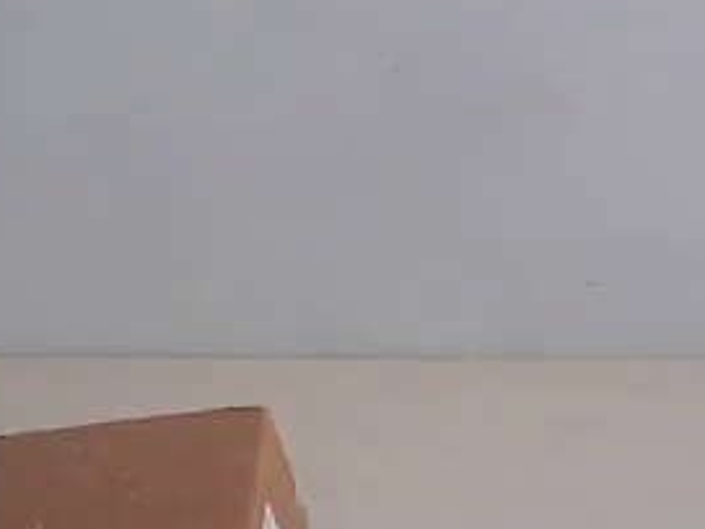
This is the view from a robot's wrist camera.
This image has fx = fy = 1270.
Which of point [200, 509] and point [390, 457] is at the front, depth-wise?

Point [200, 509]

the camera and point [37, 299] more than 200 cm apart?

No

Measure the straight-line distance from point [200, 509] to point [242, 123]. Measure in cm. No need to be exact.

33 cm

I want to know how far point [384, 413] is from point [63, 398]. Measure in cm. No need to be exact.

20 cm

